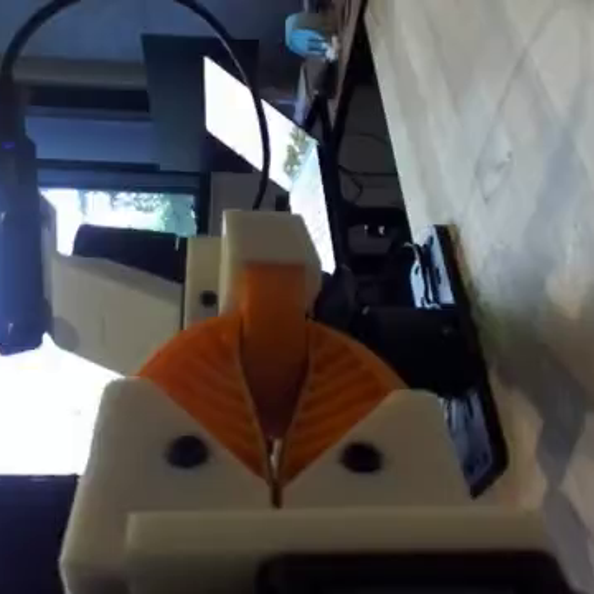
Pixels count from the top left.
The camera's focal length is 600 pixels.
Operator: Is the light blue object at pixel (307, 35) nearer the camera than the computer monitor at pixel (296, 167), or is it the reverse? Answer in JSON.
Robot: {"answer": "computer monitor"}
